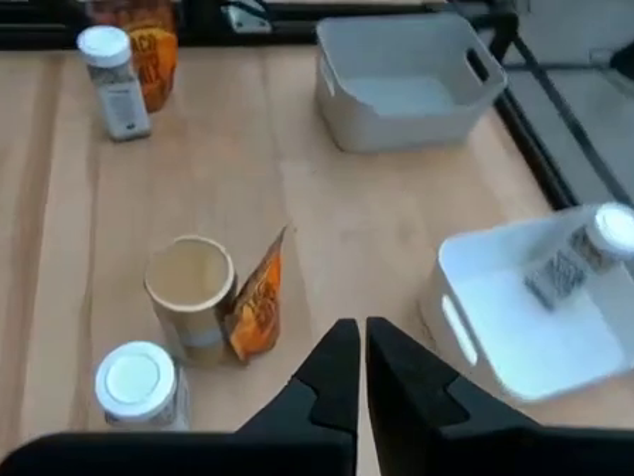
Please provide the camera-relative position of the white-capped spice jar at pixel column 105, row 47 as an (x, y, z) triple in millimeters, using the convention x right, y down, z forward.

(-189, -191, 413)

